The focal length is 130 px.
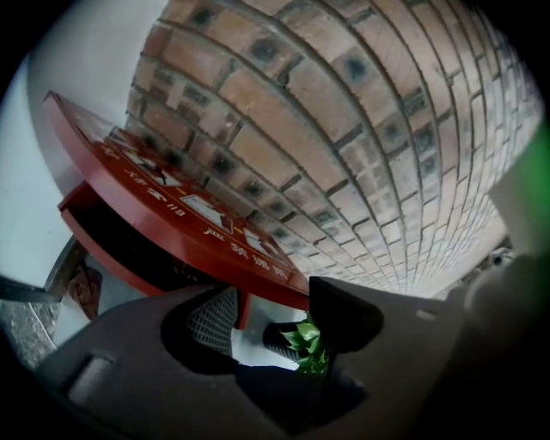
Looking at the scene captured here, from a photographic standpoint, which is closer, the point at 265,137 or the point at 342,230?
the point at 265,137

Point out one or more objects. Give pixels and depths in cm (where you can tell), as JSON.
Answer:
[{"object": "green leafy plant", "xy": [308, 345]}, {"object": "red lettered lid", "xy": [198, 210]}, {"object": "reddish-brown brick wall", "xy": [361, 130], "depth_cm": 14.3}, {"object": "box", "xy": [242, 310], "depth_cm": 15.0}]

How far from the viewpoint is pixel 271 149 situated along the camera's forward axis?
18.7cm

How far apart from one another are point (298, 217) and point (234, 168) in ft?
0.557

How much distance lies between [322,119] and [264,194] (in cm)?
16.4

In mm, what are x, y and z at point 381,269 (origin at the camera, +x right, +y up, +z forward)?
(496, -244, 473)

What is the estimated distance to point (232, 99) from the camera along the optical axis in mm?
135

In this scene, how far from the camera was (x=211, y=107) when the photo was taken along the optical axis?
0.144m

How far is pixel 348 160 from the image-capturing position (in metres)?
0.179

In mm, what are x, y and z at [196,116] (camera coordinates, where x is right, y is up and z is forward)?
(-120, 154, 152)

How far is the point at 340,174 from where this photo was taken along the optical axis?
0.657ft

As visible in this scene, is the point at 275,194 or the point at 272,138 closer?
the point at 272,138

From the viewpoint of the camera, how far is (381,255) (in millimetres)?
382

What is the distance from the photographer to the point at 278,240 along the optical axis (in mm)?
366

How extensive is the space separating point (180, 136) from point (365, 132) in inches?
11.60

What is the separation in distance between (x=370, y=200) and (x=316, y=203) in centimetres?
11.4

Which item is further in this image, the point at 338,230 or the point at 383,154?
the point at 338,230

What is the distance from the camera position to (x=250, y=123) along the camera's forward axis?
160mm
